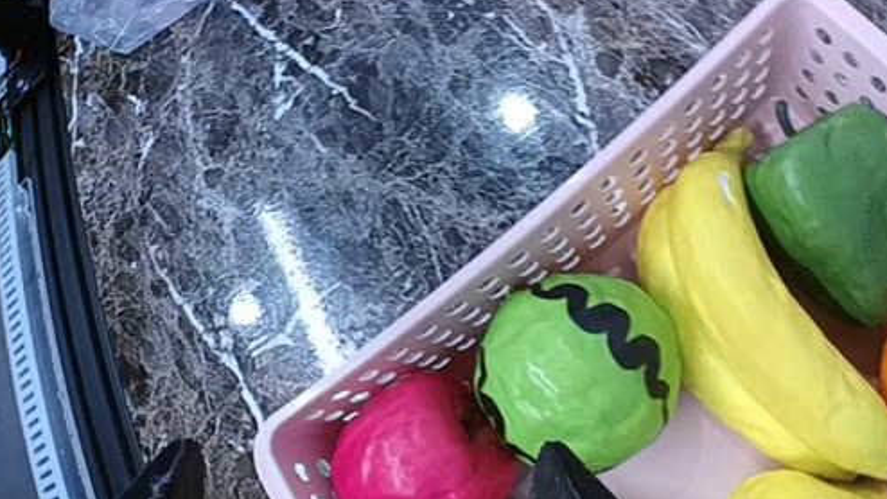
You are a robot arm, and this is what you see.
Is the separation between the dark-striped green melon and the tool tip below 170mm?
yep

Work out how far left or right the red-pink fruit is from the claw. [mm]
19 right

find the forward offset of the red-pink fruit from the fingertips along the gripper's pointing direction
[mm] Just the number.
76

